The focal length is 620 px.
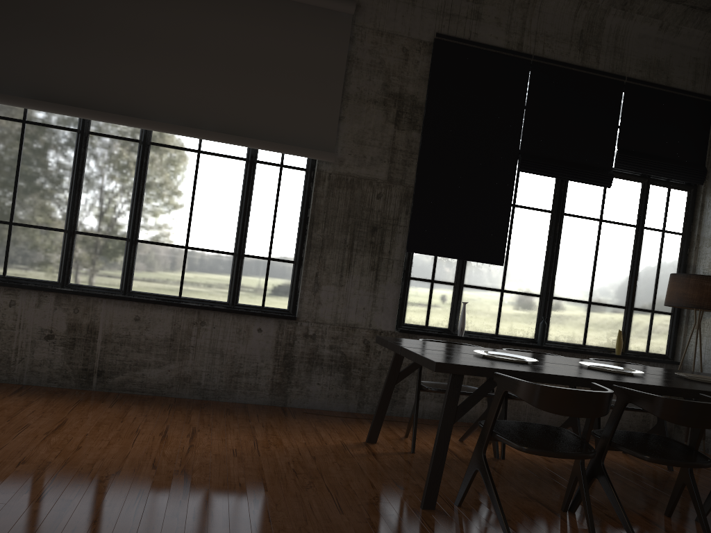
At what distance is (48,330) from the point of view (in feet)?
20.5

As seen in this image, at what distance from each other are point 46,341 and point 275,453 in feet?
9.48

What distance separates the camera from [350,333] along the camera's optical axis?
692cm

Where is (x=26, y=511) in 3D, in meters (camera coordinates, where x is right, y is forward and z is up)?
(-1.78, 3.32, -1.22)

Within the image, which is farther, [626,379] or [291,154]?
[291,154]

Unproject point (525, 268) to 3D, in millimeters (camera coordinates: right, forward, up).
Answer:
(2068, 7466, 220)

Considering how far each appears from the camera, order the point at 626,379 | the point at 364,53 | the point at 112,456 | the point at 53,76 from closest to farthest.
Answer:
1. the point at 112,456
2. the point at 626,379
3. the point at 53,76
4. the point at 364,53

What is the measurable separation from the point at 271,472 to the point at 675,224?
6.22 meters

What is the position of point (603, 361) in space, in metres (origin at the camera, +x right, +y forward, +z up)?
(2.48, 6.16, -0.76)

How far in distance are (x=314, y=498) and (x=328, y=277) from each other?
3141 millimetres

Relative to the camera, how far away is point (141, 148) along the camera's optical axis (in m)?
6.43

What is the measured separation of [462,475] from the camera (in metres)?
5.08

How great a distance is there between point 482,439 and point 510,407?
3409 mm

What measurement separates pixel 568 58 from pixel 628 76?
832 mm

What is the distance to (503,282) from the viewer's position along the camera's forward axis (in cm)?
740

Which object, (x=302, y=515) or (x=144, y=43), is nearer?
(x=302, y=515)

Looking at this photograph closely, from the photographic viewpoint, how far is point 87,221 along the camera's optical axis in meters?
6.38

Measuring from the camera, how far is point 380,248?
6.96 m

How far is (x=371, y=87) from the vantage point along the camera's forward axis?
687 cm

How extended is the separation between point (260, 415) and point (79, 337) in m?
2.02

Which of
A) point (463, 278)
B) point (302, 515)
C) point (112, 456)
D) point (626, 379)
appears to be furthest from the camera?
point (463, 278)

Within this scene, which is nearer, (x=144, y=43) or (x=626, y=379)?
(x=626, y=379)

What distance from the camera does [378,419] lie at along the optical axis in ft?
18.7
